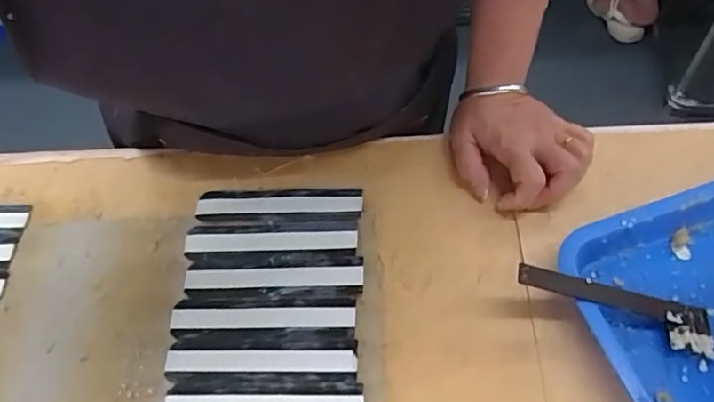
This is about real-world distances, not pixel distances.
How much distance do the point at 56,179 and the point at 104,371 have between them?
0.629 ft

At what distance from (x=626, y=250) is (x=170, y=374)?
0.353 meters

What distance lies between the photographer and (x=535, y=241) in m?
0.453

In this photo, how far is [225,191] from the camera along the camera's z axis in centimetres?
50.2

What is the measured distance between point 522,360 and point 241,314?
0.690ft

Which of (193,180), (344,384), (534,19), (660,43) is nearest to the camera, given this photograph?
(344,384)

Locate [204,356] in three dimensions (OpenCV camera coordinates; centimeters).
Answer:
(-11.3, 11.5, 42.7)

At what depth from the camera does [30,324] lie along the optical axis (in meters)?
0.449

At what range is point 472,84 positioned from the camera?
1.632ft

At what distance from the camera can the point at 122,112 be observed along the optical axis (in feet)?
1.667

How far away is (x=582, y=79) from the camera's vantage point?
5.168ft

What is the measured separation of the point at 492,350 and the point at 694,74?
3.839 feet

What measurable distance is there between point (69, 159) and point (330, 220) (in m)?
0.253

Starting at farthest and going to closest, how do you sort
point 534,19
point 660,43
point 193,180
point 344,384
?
point 660,43 > point 193,180 > point 534,19 > point 344,384

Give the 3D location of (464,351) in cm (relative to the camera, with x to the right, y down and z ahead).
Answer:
(7.7, 10.8, 41.4)

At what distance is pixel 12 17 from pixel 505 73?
36.5 cm

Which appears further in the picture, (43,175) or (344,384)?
(43,175)

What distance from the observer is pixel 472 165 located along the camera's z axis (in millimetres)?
471

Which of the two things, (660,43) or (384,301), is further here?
(660,43)

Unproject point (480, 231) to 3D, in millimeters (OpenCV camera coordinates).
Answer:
(100, 25, 464)

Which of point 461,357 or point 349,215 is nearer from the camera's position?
point 461,357

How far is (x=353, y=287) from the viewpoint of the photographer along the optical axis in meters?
0.442

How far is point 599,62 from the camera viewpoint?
1553mm
